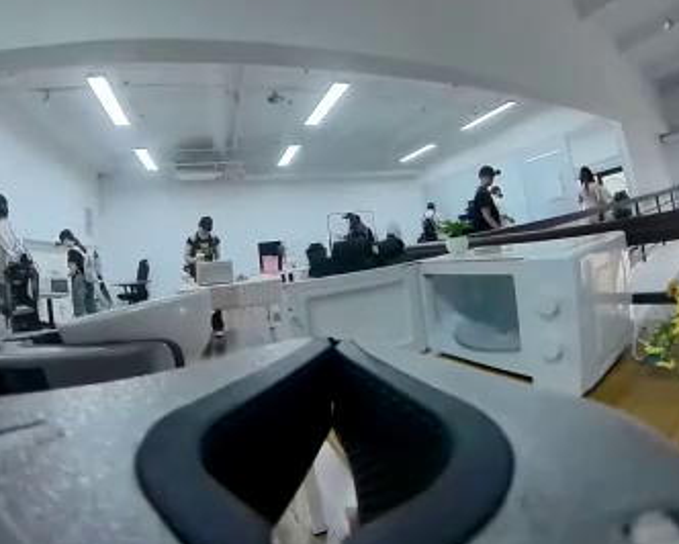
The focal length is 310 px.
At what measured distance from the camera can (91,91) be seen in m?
2.588

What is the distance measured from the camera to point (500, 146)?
4.767 metres

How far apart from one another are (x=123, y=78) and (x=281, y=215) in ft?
11.138

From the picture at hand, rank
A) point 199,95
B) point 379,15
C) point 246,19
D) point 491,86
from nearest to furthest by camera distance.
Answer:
point 246,19
point 379,15
point 491,86
point 199,95

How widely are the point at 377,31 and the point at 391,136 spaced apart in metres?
3.694

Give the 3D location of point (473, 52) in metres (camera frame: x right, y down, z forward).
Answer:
(1.033, -1.597, 1.808)

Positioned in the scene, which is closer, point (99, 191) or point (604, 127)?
point (604, 127)

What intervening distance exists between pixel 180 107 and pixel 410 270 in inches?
164.01

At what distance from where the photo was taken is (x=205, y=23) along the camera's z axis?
3.829ft

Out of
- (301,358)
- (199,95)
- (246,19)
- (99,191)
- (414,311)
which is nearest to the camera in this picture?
(301,358)

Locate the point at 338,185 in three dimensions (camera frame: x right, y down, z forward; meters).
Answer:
(-0.021, -1.614, 5.601)

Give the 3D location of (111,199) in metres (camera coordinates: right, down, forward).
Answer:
(-4.375, -1.172, 5.016)

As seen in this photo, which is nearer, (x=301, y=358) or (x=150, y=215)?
(x=301, y=358)

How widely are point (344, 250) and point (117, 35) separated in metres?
2.164

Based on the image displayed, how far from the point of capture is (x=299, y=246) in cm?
556.5

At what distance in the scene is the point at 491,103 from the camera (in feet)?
13.581

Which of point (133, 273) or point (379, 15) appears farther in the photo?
point (133, 273)

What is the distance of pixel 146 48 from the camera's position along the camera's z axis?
1130mm

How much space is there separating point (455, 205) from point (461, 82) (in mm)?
3548

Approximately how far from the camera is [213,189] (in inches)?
212.77

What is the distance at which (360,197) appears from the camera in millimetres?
5599

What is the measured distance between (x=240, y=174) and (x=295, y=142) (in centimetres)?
122.3

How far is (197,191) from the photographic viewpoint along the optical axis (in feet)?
17.747
